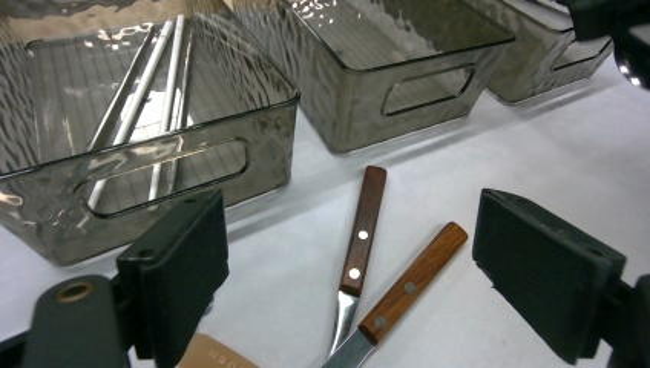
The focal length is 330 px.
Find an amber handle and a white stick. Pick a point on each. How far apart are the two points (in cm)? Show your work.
Amber handle: pixel (380, 321), depth ≈ 17.7 cm
White stick: pixel (147, 74), depth ≈ 29.5 cm
Difference across the image ≈ 25.4 cm
Depth difference = 29.5 - 17.7 = 11.8 cm
Distance = sqrt(difference across the image^2 + depth difference^2) = sqrt(25.4^2 + 11.8^2) = 28.0 cm
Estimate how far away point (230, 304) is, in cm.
18.4
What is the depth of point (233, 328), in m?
0.176
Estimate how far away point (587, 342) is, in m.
0.065
